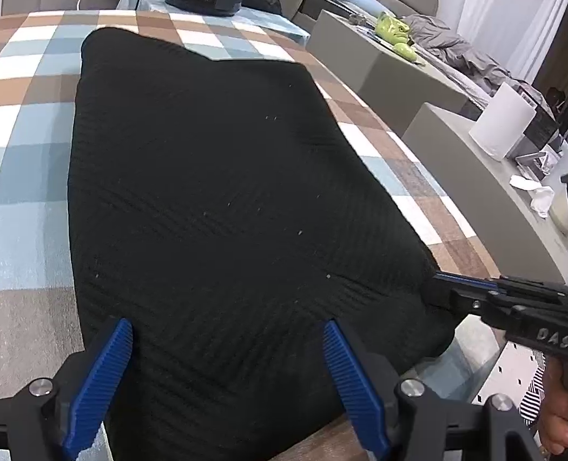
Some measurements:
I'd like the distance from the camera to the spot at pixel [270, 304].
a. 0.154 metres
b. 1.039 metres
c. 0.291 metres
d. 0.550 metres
a
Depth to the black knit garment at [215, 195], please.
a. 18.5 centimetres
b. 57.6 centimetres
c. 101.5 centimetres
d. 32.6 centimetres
a
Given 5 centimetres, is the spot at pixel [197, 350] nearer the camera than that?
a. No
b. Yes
a
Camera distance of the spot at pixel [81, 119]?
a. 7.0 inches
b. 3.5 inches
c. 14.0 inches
a
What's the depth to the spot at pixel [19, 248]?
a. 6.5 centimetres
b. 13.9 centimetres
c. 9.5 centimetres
b
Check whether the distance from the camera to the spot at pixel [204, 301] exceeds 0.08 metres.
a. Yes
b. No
a
